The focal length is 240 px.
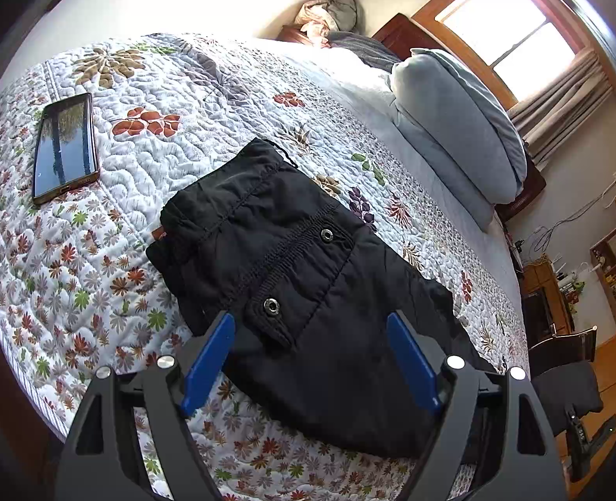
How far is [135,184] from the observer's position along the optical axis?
16.0cm

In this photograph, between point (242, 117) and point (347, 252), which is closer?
point (347, 252)

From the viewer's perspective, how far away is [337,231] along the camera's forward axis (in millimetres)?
207

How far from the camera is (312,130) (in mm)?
393

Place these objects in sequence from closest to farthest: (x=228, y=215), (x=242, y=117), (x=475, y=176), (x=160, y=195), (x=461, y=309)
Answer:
1. (x=228, y=215)
2. (x=160, y=195)
3. (x=242, y=117)
4. (x=461, y=309)
5. (x=475, y=176)

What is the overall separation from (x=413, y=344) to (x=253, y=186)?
150 millimetres

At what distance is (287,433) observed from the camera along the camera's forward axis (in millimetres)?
141

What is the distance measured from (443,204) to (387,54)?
1.193 m

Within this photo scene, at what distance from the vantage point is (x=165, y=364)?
6.7 centimetres

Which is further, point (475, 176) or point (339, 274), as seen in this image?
point (475, 176)

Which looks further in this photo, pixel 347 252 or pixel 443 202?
pixel 443 202

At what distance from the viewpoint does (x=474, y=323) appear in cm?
44.4

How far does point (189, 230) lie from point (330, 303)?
111mm

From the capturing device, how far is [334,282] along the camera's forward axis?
18.6cm

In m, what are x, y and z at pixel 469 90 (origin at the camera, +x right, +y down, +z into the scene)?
(0.596, -0.596, 0.588)

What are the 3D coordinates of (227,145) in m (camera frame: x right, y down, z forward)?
(-0.091, -0.118, 0.243)

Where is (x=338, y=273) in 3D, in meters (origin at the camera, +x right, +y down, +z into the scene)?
(0.024, 0.018, 0.193)

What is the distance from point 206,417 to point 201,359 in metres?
0.081

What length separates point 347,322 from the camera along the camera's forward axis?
0.178 meters

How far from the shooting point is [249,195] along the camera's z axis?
0.169m

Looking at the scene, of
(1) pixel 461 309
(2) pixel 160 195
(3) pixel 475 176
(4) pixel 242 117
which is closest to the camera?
(2) pixel 160 195

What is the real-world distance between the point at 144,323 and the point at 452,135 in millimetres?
945

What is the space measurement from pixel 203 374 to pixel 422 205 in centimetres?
61.2
